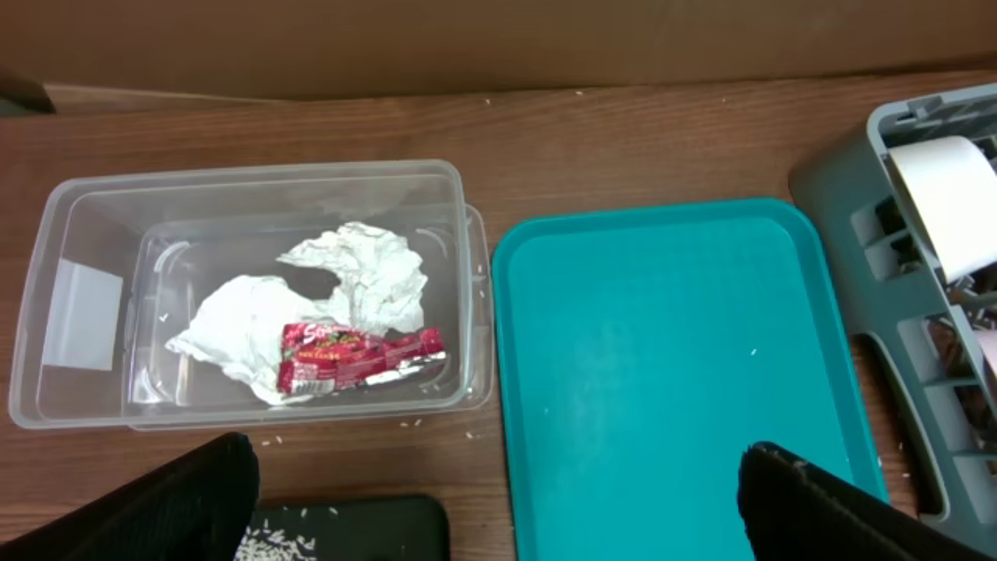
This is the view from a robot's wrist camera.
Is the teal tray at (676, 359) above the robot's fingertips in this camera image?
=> Yes.
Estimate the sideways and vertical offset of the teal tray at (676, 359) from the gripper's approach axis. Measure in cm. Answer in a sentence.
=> To line the gripper up with the teal tray at (676, 359) in its own frame, it should move 15.6 centimeters to the right and 18.8 centimeters down.
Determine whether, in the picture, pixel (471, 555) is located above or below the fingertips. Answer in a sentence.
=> Pixel (471, 555) appears below the fingertips in the picture.
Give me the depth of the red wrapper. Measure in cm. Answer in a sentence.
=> The z-distance from the camera to the red wrapper is 41.5 centimeters.
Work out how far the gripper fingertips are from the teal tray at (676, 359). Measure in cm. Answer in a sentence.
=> The distance from the fingertips to the teal tray is 39.0 centimeters.
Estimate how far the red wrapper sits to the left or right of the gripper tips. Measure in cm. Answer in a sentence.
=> Laterally, the red wrapper lies away from the gripper tips by 13.8 centimeters to the left.
